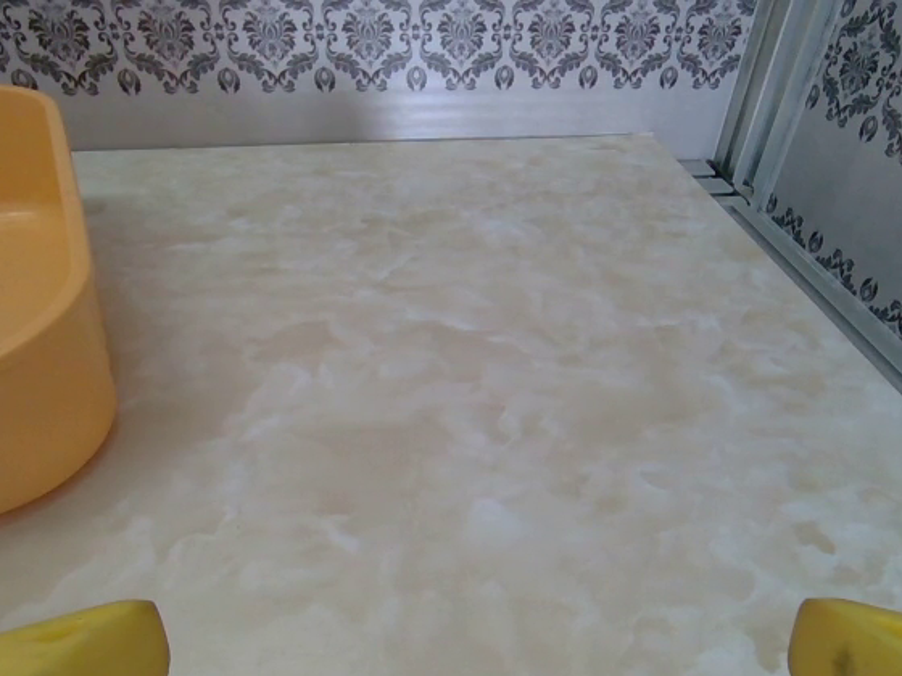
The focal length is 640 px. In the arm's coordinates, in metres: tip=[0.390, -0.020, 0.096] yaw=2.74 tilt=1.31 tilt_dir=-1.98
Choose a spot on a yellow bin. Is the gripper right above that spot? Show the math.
Yellow bin: pixel (37, 390)
Where the gripper would land: below the image
Offset right in the image ~ -0.125 m
Offset up in the image ~ 0.089 m
Image right, in the arm's axes = (cos(yaw), sin(yaw)) = (cos(2.74), sin(2.74)) = (-0.920, 0.391)
Image up, in the arm's axes = (-sin(yaw), cos(yaw)) = (-0.391, -0.920)
Move = offset right * image right + offset up * image up = -0.125 * (-0.920, 0.391) + 0.089 * (-0.391, -0.920) = (0.080, -0.131) m
Target = tip + move = (0.390, -0.020) + (0.080, -0.131) = (0.470, -0.151) m
Distance to move = sqrt(0.080**2 + (-0.131)**2) = 0.153 m
Lined up (within 0.02 m)? 0.153 >= 0.02, so no
